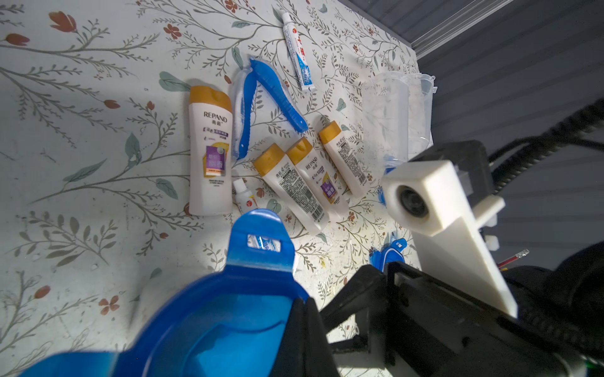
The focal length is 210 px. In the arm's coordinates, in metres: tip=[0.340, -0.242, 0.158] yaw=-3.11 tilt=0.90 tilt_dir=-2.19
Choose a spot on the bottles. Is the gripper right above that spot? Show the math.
Bottles: at (300, 184)
Going straight down, the gripper lands at: (211, 268)
Offset right in the image ≈ 0.092 m
Offset up in the image ≈ 0.086 m
Image right, in the arm's axes = (cos(yaw), sin(yaw)) = (cos(-3.11), sin(-3.11)) = (-1.000, -0.032)
Image up, in the arm's axes = (-sin(yaw), cos(yaw)) = (0.032, -1.000)
Move = offset right * image right + offset up * image up = 0.092 * (-1.000, -0.032) + 0.086 * (0.032, -1.000) = (-0.089, -0.089) m
Goal = tip + move = (0.340, -0.242) + (-0.089, -0.089) = (0.251, -0.331) m
Length of the move = sqrt((-0.089)^2 + (-0.089)^2) = 0.126 m
Lined up (within 0.02 m)? 0.126 >= 0.02, so no
